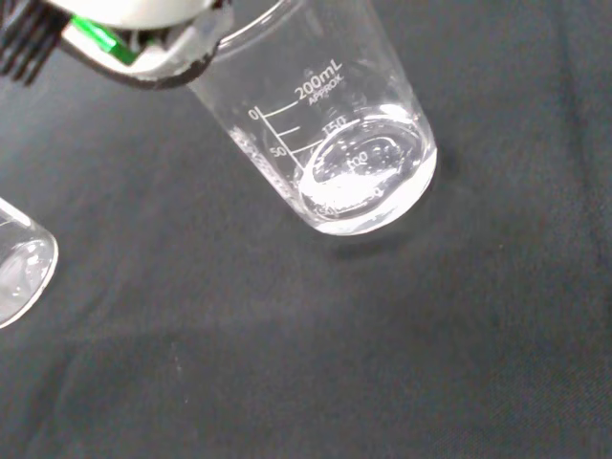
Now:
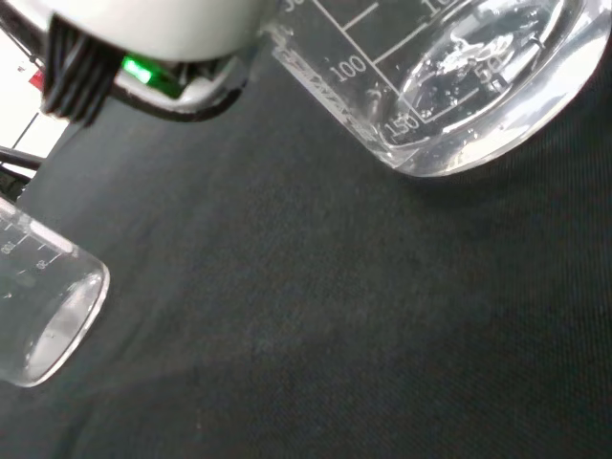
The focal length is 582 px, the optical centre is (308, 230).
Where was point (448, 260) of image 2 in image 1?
[341, 287]
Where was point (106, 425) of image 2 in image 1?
[92, 364]
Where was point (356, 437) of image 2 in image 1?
[290, 378]
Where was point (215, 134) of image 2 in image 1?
[149, 134]
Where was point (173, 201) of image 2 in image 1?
[114, 188]
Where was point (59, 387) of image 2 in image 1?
[27, 333]
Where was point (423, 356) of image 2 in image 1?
[327, 338]
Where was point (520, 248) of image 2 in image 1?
[379, 287]
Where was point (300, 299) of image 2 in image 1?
[247, 295]
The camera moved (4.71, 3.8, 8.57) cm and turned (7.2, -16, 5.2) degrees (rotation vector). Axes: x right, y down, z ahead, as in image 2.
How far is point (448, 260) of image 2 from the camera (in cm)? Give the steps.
In image 1: (341, 287)
Lens distortion: small
With the camera's turn undone = (341, 287) rotated by (-7.2, 16, -5.2) degrees = (523, 357)
Disparity in y = 357 - 260 = 97 px
Pixels from centre = 357 - 230 = 127 px
Depth = (focal length * move down - pixels from centre * move ahead) / disparity = (582 * 3.8 - 127 * 8.57) / 97 = (2211.6 - 1088.39) / 97 = 1123.21 / 97 = 11.6 cm
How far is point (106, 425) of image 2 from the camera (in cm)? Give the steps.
In image 1: (92, 364)
Lens distortion: small
With the camera's turn undone = (92, 364) rotated by (-7.2, 16, -5.2) degrees = (275, 445)
Disparity in x = 275 - 106 = 169 px
Pixels from centre = 275 - 308 = -33 px
Depth = (focal length * move right - pixels from centre * move ahead) / disparity = (582 * 4.71 - (-33) * 8.57) / 169 = (2741.22 - (-282.81)) / 169 = 3024.03 / 169 = 17.9 cm
